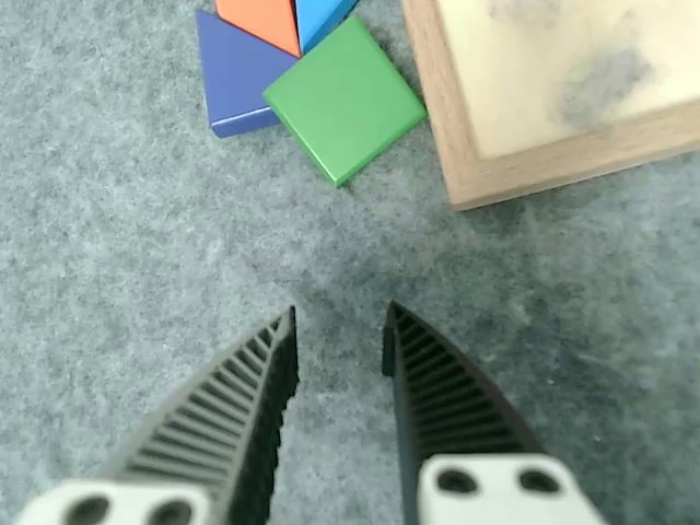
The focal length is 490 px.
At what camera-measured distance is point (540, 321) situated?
133 millimetres

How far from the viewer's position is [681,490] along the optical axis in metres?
0.120

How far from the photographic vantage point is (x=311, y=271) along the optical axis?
0.492 ft

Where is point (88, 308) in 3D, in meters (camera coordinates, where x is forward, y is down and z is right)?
(0.170, 0.014, -0.089)

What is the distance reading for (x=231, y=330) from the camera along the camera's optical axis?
155 mm

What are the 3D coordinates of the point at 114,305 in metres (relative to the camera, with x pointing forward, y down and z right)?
(0.167, 0.013, -0.079)

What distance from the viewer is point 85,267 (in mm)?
172

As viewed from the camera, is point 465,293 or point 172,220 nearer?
point 465,293

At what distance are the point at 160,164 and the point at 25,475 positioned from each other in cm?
11.6

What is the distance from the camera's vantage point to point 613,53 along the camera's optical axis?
0.134m

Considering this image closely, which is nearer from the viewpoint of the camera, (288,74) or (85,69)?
(288,74)

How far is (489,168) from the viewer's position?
133mm

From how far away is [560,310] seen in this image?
0.434 feet

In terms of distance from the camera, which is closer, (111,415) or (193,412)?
(193,412)

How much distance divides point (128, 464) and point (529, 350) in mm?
99

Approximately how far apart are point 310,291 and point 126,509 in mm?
87

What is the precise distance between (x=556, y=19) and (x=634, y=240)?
6.5cm
